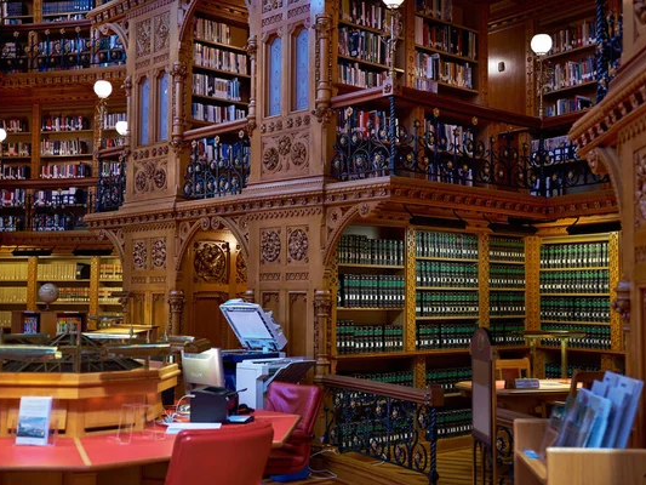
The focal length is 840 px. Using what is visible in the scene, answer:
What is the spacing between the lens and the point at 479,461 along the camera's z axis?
739 centimetres

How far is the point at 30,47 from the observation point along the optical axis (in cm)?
1320

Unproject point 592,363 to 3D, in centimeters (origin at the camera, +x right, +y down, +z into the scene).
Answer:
(291, 130, 905)

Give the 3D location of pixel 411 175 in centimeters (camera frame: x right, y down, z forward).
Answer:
(90, -68, 850)

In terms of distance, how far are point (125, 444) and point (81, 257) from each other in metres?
9.32

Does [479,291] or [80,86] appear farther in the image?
[80,86]

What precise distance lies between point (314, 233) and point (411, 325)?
1.46 meters

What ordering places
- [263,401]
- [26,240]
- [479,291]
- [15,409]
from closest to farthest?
[15,409], [263,401], [479,291], [26,240]

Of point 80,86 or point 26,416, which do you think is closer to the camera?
point 26,416

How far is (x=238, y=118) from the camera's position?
10.5 meters

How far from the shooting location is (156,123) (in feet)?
33.5

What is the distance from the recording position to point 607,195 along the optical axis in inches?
307

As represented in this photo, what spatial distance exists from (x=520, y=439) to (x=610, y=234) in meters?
5.52

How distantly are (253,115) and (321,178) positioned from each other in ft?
4.41

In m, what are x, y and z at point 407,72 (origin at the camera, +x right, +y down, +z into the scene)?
(0.86, -1.73, 8.54)

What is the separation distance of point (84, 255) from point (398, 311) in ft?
21.1

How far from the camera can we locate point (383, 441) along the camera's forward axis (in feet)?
22.7

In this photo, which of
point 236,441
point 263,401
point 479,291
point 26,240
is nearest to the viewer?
point 236,441

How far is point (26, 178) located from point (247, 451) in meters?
11.0

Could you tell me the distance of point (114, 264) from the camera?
42.3 feet

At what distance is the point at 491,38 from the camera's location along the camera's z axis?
33.5ft

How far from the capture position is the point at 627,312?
3.90 meters

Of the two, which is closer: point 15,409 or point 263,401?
point 15,409
